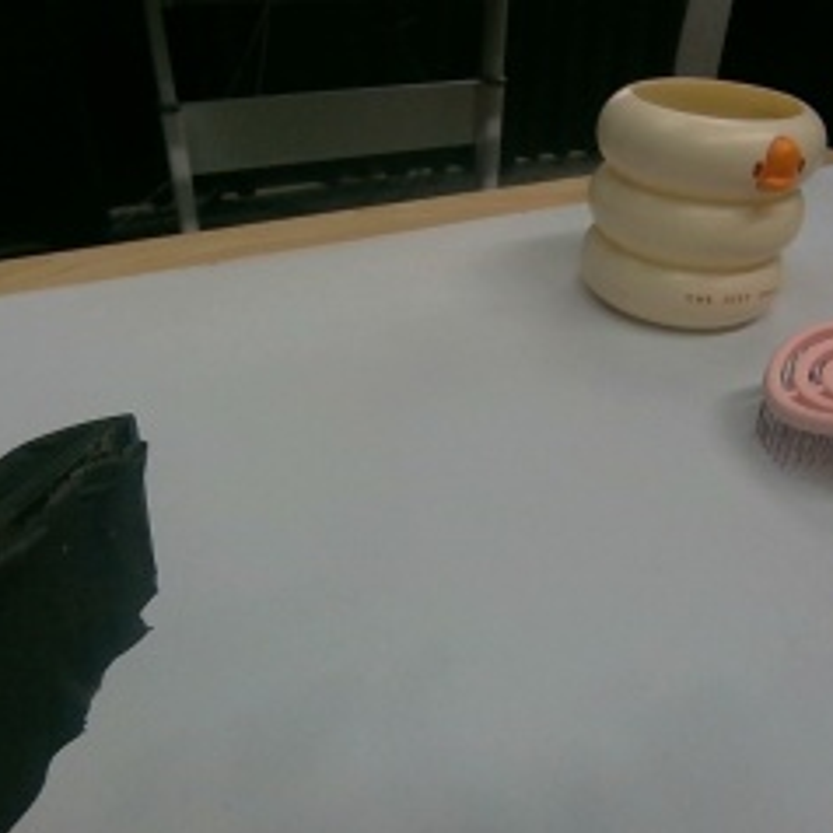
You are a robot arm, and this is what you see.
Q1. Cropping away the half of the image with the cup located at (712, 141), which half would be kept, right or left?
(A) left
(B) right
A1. (A)

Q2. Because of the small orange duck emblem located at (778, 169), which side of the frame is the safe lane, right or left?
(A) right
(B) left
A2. (B)

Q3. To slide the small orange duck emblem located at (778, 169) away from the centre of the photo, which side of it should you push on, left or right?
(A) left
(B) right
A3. (A)

